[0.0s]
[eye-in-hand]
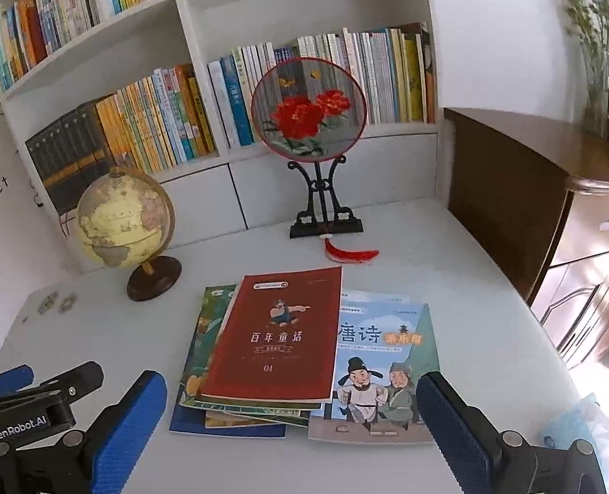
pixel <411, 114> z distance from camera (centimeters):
63.7
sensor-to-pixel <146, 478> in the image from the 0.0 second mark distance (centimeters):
25.9
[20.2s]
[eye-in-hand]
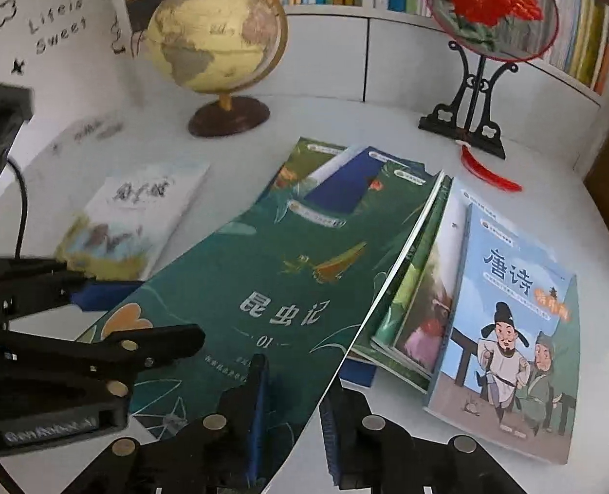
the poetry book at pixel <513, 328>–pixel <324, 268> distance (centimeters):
16.8
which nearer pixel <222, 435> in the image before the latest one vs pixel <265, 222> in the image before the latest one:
pixel <222, 435> in the image before the latest one
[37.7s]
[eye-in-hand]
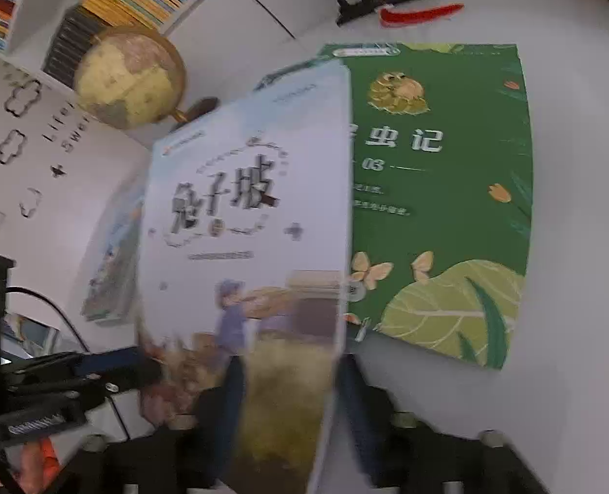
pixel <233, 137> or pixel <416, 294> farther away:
pixel <233, 137>
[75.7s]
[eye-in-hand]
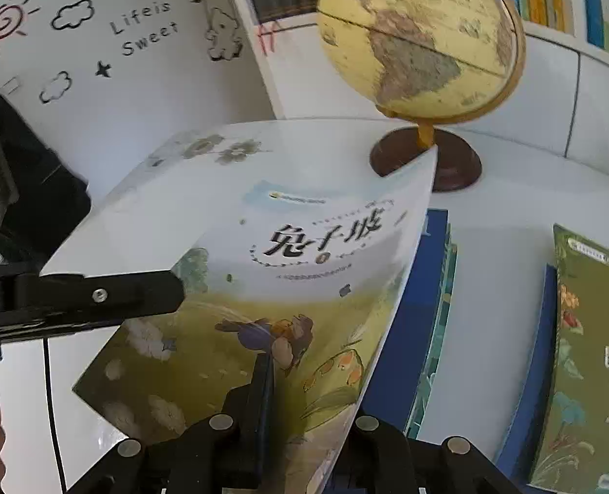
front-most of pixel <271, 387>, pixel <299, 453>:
pixel <299, 453>
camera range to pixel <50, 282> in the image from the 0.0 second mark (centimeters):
150.9
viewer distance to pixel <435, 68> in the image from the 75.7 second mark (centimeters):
18.3
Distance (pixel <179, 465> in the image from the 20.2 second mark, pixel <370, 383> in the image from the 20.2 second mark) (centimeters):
16.7
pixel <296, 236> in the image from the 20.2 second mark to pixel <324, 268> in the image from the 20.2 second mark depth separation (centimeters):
3.3
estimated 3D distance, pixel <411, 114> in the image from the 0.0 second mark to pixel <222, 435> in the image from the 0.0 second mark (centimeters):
73.8
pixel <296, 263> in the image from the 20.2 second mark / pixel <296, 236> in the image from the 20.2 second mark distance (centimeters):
2.9
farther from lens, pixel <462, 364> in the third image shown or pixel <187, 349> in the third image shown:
pixel <187, 349> in the third image shown
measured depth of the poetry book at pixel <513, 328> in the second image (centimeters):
19.7
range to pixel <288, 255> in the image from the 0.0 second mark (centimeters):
59.8
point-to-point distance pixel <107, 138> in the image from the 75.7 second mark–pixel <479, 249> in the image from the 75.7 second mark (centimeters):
152.7
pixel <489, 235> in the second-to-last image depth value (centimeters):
10.1
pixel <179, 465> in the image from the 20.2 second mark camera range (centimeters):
5.2
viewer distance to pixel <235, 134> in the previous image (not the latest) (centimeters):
16.8
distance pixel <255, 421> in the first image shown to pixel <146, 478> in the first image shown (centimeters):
17.6
